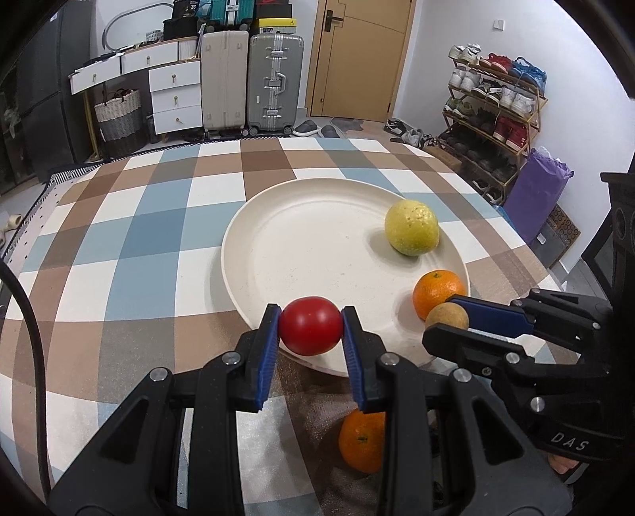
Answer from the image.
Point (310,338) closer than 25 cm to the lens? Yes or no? Yes
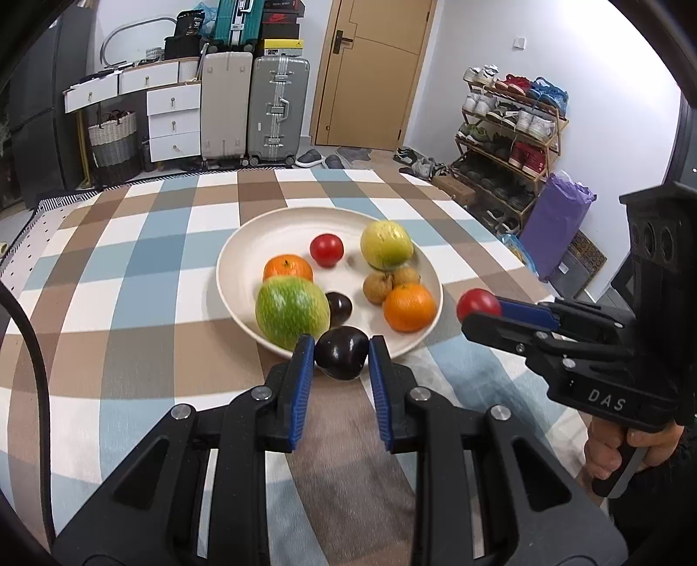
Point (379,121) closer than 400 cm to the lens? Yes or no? Yes
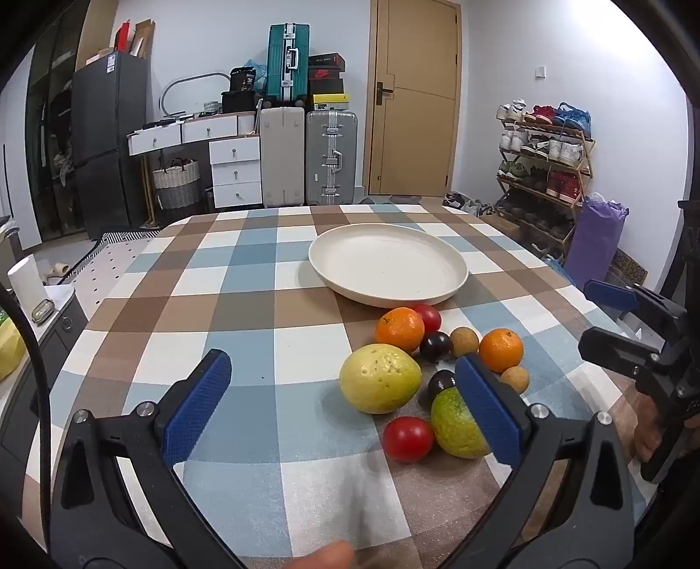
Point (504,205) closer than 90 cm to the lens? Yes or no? No
